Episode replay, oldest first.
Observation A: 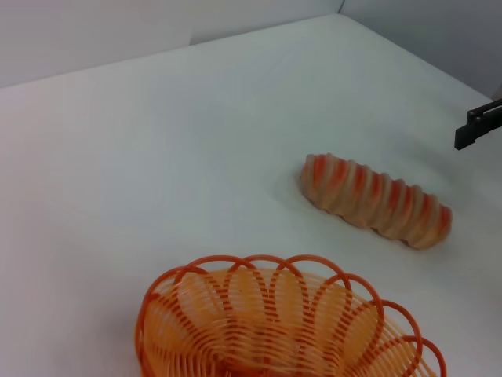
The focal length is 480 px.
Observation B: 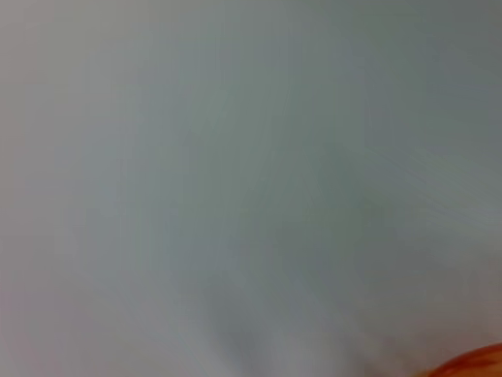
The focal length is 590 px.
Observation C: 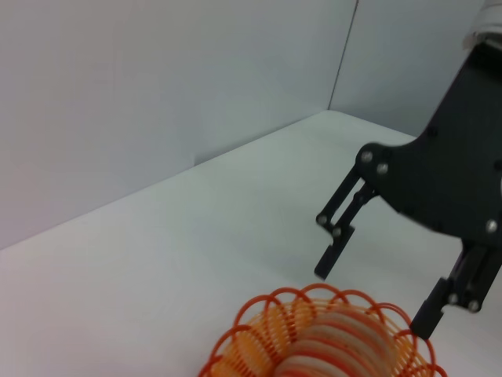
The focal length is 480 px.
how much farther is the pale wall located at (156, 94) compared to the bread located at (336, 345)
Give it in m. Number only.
0.195
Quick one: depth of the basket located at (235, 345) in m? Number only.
0.297
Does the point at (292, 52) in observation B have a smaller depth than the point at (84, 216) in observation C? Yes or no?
Yes
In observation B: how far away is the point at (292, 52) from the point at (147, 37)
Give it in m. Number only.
0.066
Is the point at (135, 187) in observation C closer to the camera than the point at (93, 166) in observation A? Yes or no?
No
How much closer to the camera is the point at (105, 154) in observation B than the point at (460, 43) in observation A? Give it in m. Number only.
0.536
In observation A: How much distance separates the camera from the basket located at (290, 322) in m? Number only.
0.315
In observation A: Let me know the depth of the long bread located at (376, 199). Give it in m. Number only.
0.409
